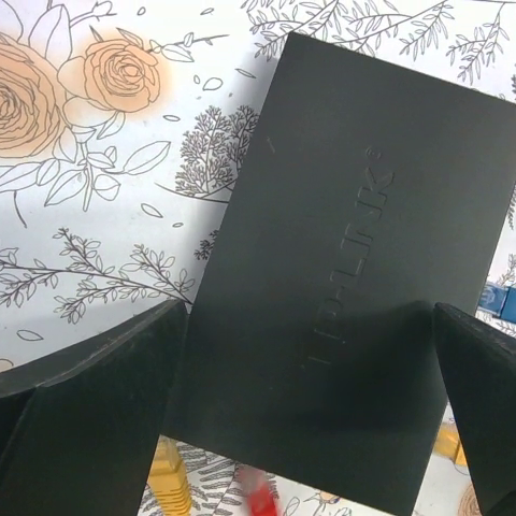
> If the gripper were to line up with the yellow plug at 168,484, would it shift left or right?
left
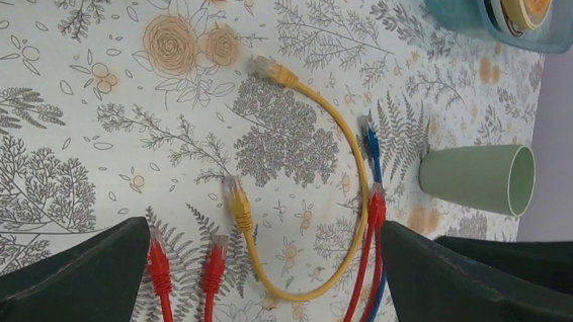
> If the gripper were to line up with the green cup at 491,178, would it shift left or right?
right
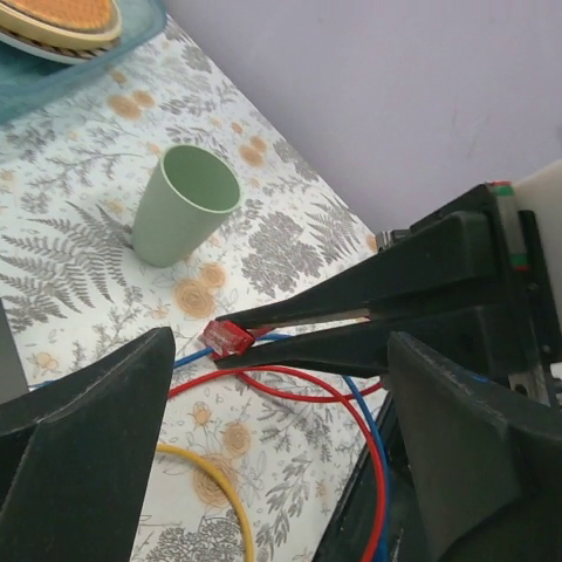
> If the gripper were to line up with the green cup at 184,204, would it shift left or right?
left
